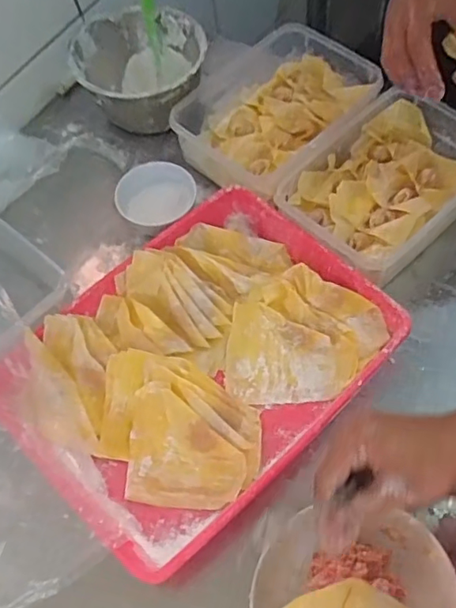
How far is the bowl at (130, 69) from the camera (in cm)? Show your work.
Edges: (68, 53), (206, 53)
Physical size ≈ 18.3 cm
Size in the image = 206 - 68 = 138 px
Focal length ≈ 550 px
Depth = focal length * physical size / size in the image = 550 * 18.3 / 138 = 72.9 cm
